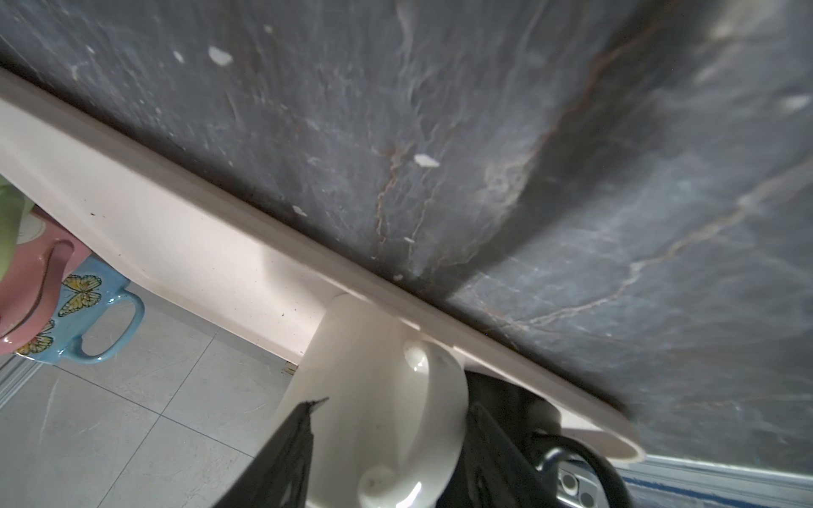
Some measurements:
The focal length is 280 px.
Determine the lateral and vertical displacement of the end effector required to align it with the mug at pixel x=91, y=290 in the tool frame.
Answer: left by 13.8 inches / down by 3.7 inches
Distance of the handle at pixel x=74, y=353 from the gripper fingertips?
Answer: 17.1 inches
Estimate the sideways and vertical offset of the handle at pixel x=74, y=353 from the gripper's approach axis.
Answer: left by 14.4 inches / down by 6.0 inches
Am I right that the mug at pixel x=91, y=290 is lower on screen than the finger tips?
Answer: no
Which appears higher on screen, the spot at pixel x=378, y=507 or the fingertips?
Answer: the fingertips
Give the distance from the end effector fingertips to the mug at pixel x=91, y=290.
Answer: 16.6 inches
